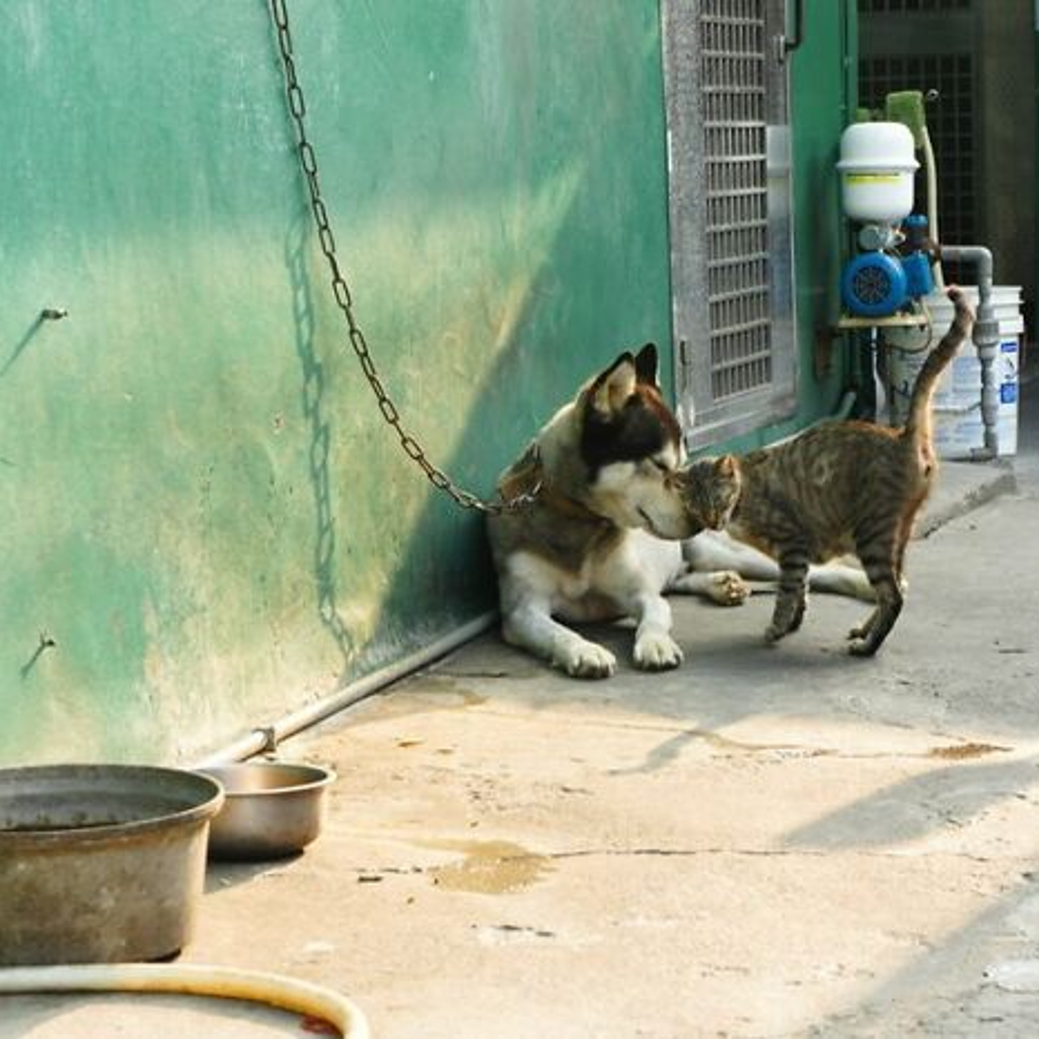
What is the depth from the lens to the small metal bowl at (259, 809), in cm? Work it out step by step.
Edges: (202, 771), (332, 772)
Physical size across the line of sight ≈ 27.5 cm
Apparent size = √((332 - 202)² + (772 - 771)²) = 130 px
Focal length ≈ 2520 px
Depth = focal length · physical size / apparent size = 2520 · 27.5 / 130 = 533.1 cm
